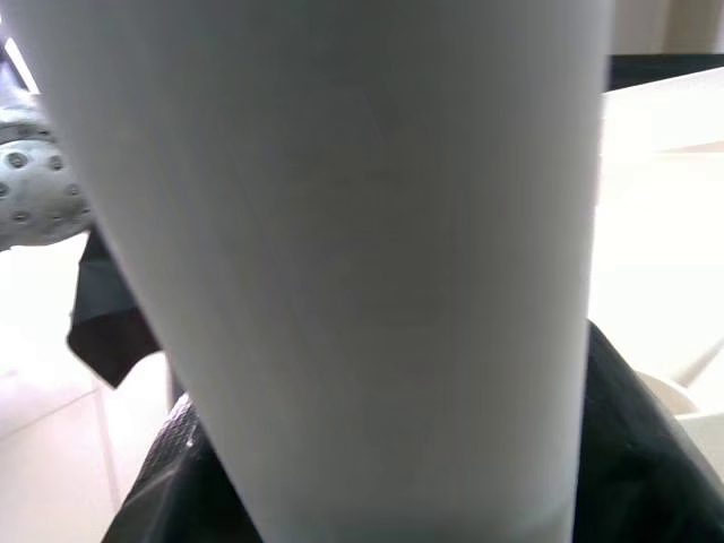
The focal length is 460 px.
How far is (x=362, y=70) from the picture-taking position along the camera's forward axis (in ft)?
0.152

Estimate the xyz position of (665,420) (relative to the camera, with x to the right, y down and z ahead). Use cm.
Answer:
(4.5, 2.3, 6.7)

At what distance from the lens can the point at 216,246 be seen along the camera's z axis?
0.175ft

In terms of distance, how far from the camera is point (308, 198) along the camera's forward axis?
51 millimetres

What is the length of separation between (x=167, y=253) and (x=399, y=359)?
1.24 inches

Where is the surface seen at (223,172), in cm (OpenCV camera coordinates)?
(-1.5, -1.0, 5.0)

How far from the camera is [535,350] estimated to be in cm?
6.1

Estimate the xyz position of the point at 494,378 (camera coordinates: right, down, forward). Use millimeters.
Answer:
(18, 15, 60)

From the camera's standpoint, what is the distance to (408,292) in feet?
0.183

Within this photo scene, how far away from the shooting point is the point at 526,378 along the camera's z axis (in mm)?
62

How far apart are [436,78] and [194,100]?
25mm

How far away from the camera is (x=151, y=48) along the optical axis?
4.5 centimetres

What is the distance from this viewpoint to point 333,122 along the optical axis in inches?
1.89

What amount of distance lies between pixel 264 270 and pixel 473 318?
0.026 metres

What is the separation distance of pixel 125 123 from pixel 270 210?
0.018 meters

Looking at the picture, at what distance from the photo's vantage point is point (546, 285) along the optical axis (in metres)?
0.058
